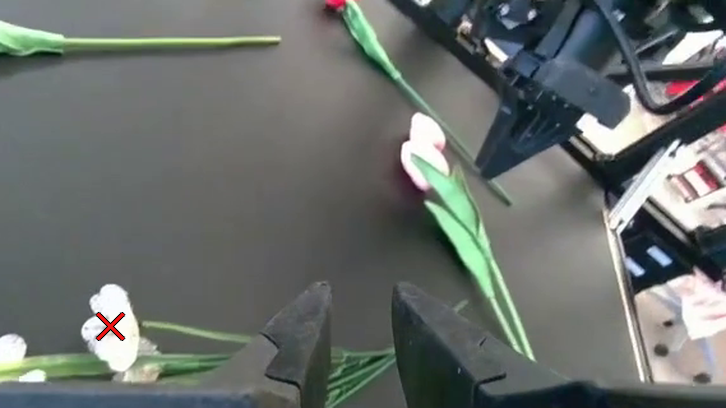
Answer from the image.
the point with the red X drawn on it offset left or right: Left by 3.9 inches
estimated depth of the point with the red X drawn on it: 6.5 inches
